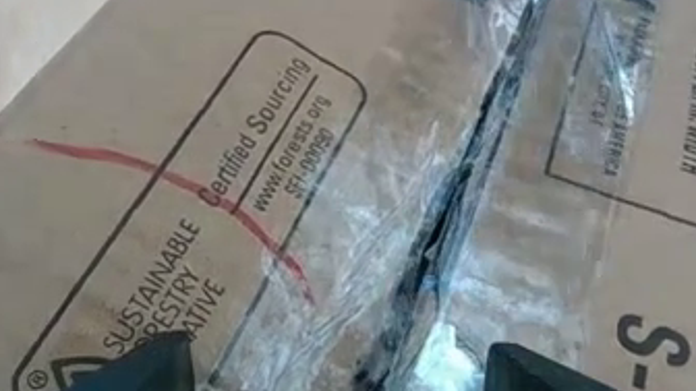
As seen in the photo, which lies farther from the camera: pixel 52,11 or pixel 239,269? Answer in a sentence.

Ranking pixel 52,11 and pixel 239,269 by depth, the farther comes out as pixel 52,11.

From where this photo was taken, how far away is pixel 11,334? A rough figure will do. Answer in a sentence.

The distance from the camera to pixel 11,334 is 10 cm.

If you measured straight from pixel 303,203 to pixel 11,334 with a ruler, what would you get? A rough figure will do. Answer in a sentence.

The distance from pixel 303,203 to pixel 11,334 is 5 cm.

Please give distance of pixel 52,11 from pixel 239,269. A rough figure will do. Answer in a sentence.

As the crow flies, pixel 52,11 to pixel 239,269 is 18 cm.

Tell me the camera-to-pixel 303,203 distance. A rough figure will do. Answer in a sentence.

In this image, the depth of pixel 303,203 is roughly 12 cm.

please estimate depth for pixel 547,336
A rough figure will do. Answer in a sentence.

Along the camera's viewing axis, pixel 547,336 is 12 cm out.

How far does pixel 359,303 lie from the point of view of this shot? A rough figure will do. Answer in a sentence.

In this image, the depth of pixel 359,303 is roughly 11 cm.

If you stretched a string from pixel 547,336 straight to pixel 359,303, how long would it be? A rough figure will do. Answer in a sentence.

The distance separating pixel 547,336 and pixel 359,303 is roughly 3 cm.

